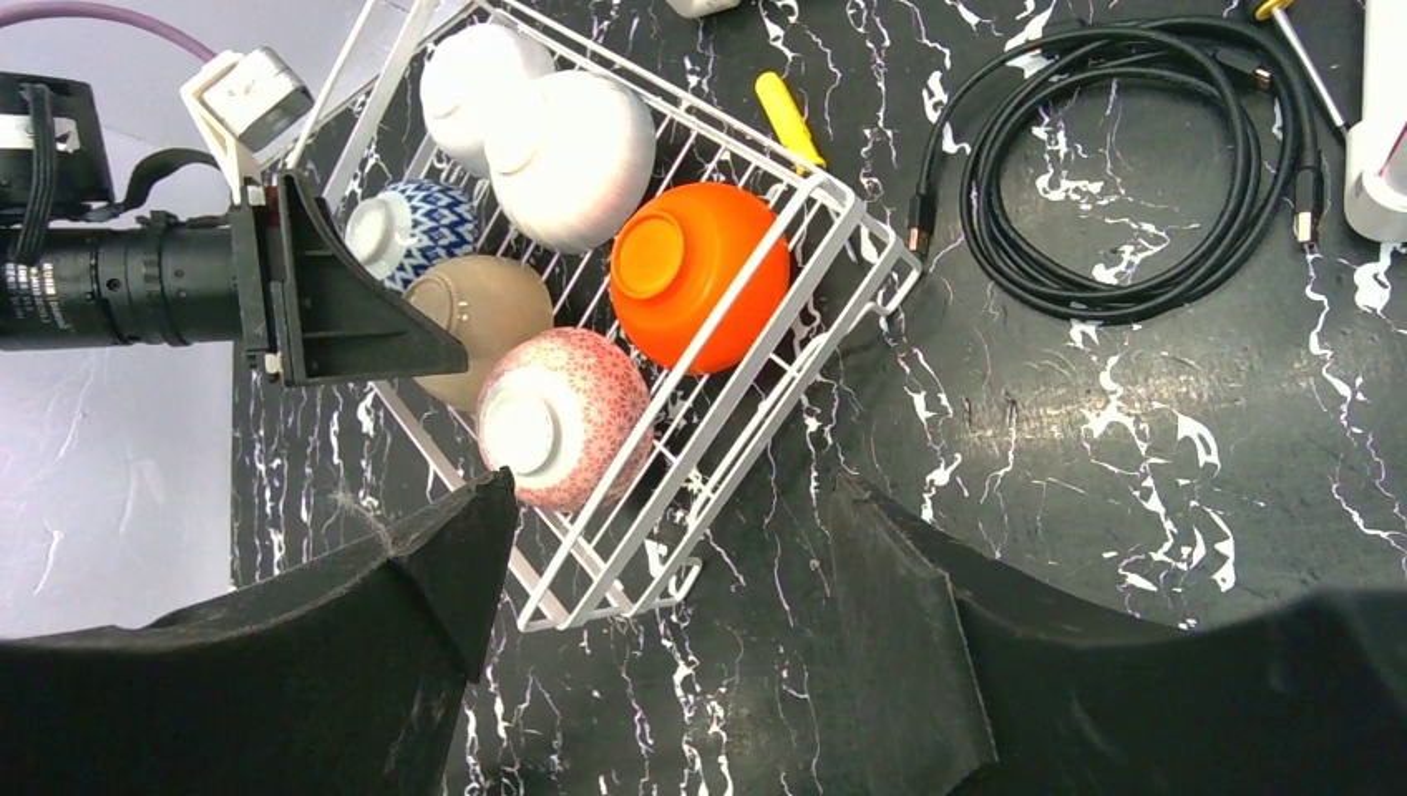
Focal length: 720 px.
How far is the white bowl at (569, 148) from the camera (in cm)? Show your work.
Real size ≈ 11.0 cm
Opposite edges: (510, 219), (634, 95)
Size in pixels = √((634 − 510)² + (219 − 95)²) = 175 px
Depth = focal length × real size / size in pixels = 720 × 11.0 / 175 = 45.3 cm
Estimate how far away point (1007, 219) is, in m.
0.38
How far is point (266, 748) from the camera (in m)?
0.07
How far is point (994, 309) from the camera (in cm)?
37.9
